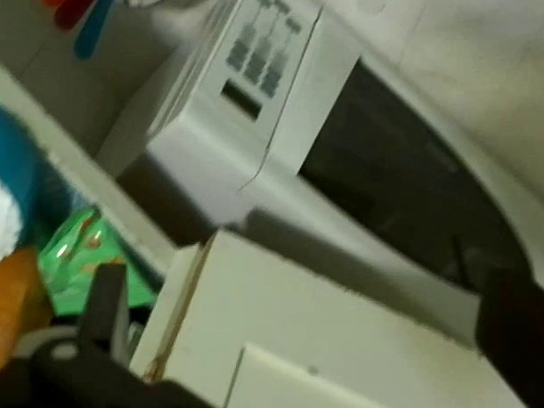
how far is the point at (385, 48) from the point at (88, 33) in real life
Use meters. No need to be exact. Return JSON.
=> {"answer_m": 0.32}
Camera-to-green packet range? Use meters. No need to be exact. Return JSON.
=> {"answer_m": 0.41}
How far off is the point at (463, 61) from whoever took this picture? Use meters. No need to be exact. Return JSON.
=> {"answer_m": 0.72}
